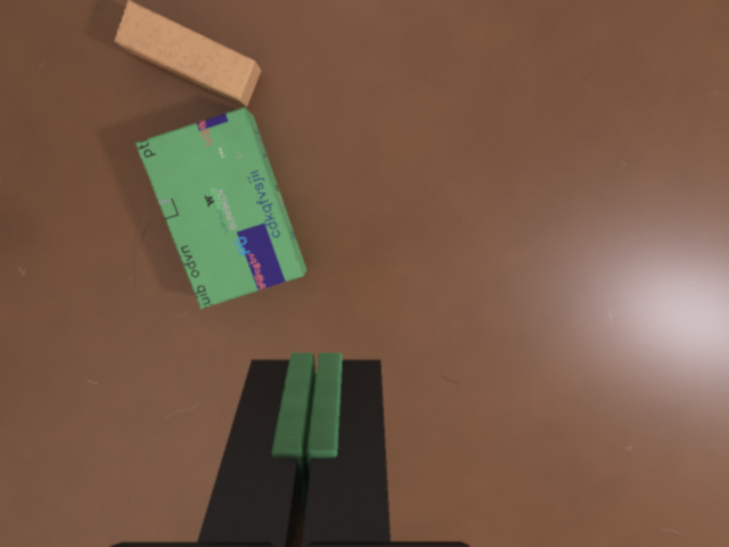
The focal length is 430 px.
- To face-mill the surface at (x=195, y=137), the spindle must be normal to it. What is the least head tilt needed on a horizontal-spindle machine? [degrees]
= 90
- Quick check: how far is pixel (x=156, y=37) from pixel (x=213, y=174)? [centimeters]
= 5.9
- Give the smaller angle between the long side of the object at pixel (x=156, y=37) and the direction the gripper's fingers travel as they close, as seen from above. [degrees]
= 24
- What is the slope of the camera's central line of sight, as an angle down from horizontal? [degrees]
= 80
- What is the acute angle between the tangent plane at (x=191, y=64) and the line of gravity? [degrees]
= 90
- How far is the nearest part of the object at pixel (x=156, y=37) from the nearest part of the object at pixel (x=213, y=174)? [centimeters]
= 0.4
